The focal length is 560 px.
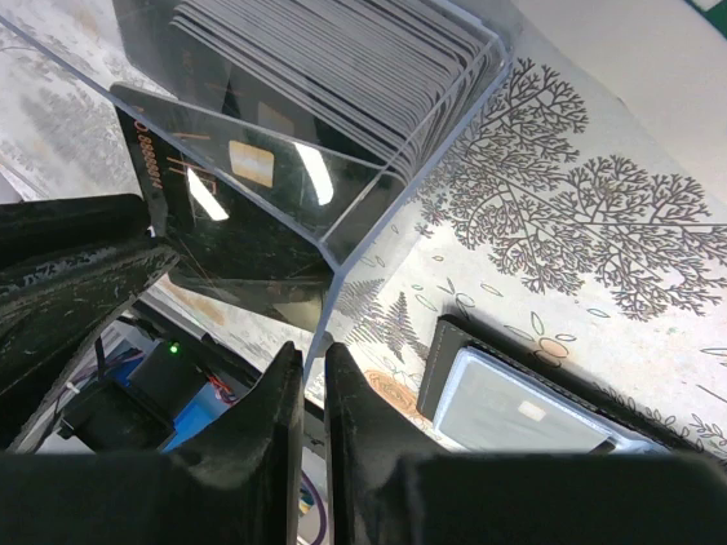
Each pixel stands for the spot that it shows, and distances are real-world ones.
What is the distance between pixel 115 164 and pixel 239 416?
0.26 metres

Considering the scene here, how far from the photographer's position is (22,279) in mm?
106

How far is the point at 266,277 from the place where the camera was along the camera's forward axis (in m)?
0.13

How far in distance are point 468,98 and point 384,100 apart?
0.02m

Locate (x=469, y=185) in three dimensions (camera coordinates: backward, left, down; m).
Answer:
(-0.151, -0.028, -0.023)

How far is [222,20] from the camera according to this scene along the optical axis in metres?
0.11

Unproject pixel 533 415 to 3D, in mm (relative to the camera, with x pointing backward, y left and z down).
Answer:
(-205, -60, 51)

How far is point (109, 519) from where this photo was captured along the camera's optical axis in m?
0.03

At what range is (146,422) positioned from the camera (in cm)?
49.0

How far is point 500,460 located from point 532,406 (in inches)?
6.97

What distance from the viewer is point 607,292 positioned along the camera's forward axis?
15.0cm

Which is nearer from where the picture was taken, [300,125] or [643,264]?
[300,125]

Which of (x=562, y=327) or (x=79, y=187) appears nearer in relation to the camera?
(x=562, y=327)

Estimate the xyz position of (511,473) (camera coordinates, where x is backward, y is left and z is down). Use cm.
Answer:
(-3.4, -0.9, 1.2)

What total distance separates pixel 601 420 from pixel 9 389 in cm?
17.2

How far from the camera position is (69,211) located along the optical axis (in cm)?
12.1

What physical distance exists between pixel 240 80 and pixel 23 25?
0.20 metres

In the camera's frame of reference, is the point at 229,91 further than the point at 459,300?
No

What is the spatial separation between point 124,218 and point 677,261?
128mm

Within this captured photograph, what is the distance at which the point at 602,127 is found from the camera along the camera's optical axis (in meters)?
0.12

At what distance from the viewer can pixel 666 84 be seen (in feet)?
0.33

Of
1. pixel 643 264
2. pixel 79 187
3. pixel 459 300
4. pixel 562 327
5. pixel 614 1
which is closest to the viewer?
pixel 614 1

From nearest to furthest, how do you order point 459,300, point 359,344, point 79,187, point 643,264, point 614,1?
1. point 614,1
2. point 643,264
3. point 459,300
4. point 359,344
5. point 79,187
